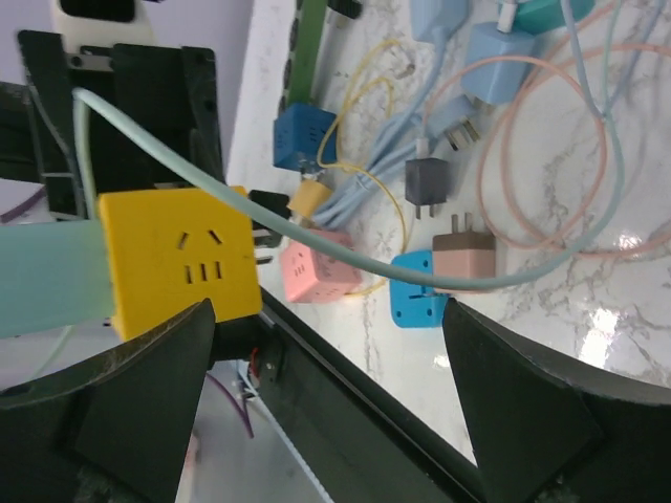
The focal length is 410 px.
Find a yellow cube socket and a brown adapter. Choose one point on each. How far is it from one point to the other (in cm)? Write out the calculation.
Yellow cube socket: pixel (180, 246), depth ≈ 16.7 cm
Brown adapter: pixel (464, 254), depth ≈ 29.3 cm
Gap in the image plane ≈ 15.6 cm
Depth gap = 29.3 − 16.7 = 12.6 cm
Straight-line distance = √(gap in the image plane² + depth gap²) = √(15.6² + 12.6²) = 20.1 cm
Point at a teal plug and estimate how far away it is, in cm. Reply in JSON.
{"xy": [539, 16], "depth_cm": 26.0}
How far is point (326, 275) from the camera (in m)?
0.405
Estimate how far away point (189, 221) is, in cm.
16.8
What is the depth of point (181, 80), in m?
0.260
